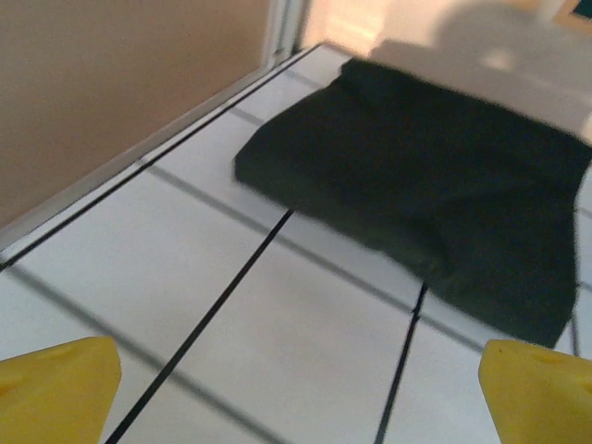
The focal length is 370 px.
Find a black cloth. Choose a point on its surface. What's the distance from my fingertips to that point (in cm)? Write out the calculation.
Where the fingertips would meet: pixel (299, 357), depth ~ 9.4 cm
Black cloth: pixel (445, 180), depth ~ 23.5 cm
Ahead = object depth - fingertip depth = 23.5 - 9.4 = 14.1 cm
Right of the fingertips ~ 9.6 cm
Down from the fingertips ~ -6.2 cm
Distance = sqrt(ahead**2 + right**2 + down**2) = sqrt(14.1**2 + 9.6**2 + (-6.2)**2) = 18.1 cm
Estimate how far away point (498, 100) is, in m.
0.411
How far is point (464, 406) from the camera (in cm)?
18.6
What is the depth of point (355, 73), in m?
0.331
